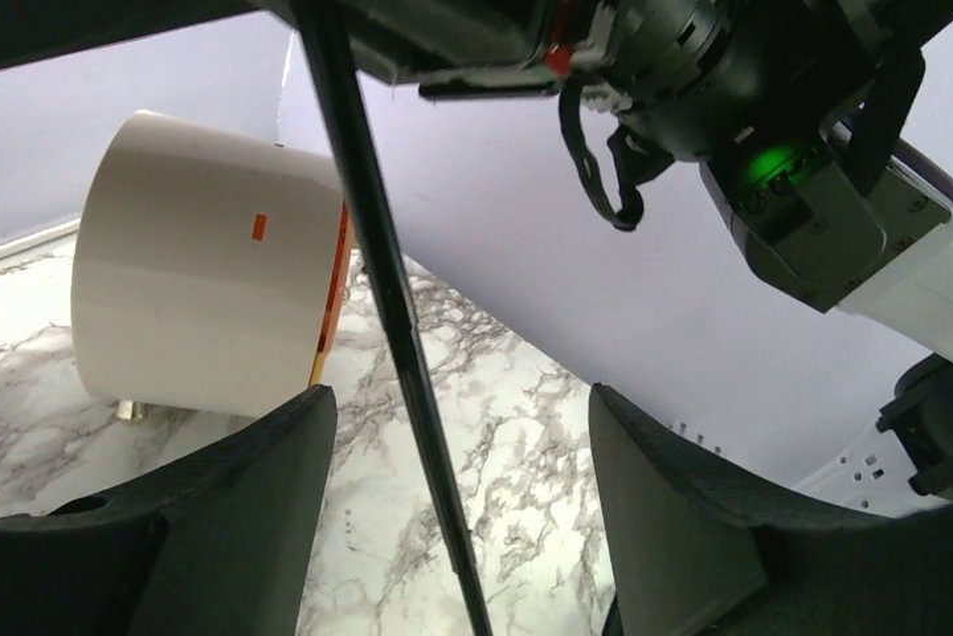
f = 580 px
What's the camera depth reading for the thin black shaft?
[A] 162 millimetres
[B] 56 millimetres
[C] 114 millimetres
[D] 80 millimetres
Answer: [C] 114 millimetres
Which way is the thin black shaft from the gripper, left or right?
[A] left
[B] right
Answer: [A] left
